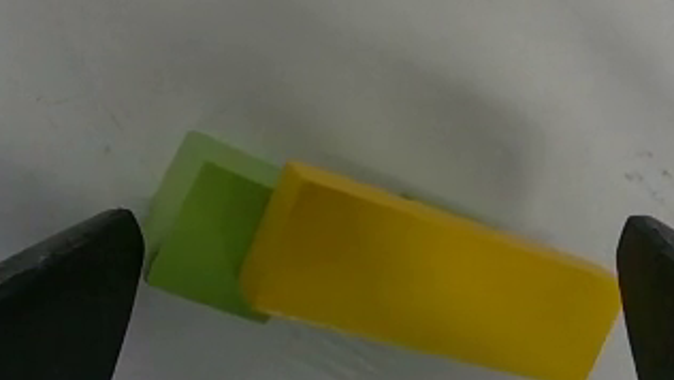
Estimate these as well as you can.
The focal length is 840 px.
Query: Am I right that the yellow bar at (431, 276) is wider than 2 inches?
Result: No.
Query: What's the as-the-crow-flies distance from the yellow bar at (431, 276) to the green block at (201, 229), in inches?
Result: 1.7 inches.
